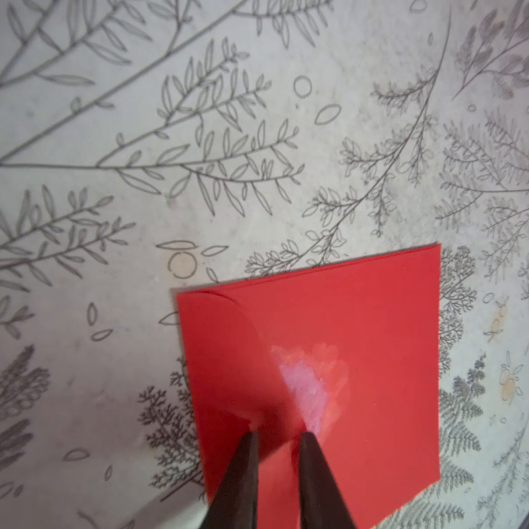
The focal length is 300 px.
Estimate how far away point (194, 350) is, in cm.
8.3
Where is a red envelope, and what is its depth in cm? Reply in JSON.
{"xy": [375, 329], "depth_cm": 11.5}
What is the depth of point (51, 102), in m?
0.064
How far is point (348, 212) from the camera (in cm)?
10.3
